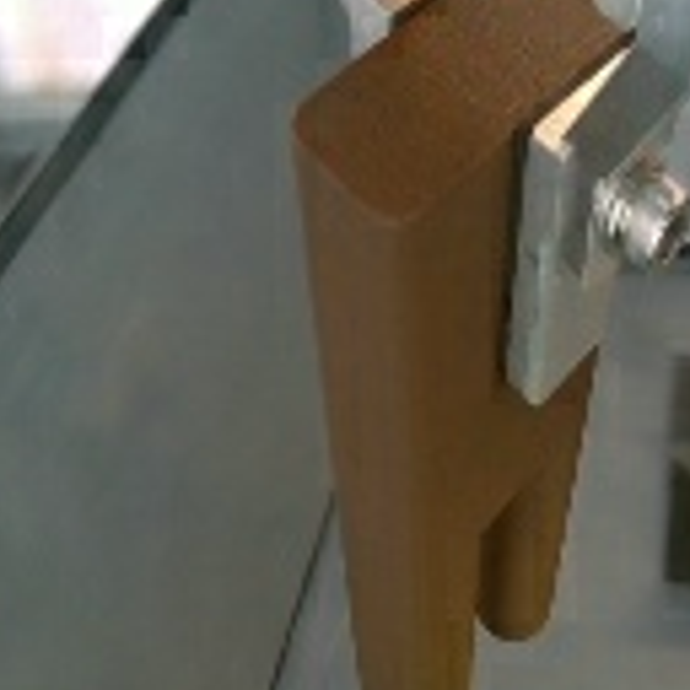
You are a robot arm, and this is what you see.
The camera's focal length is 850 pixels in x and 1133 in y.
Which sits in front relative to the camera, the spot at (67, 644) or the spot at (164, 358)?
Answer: The spot at (67, 644), by the look of it.
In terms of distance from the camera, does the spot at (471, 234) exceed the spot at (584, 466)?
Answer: No
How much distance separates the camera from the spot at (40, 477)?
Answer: Close to 433 mm.
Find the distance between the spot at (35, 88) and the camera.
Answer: Approximately 1149 mm.
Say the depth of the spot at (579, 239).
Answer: Estimated at 128 mm.
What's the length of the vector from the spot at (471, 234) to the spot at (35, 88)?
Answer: Just about 1127 mm.
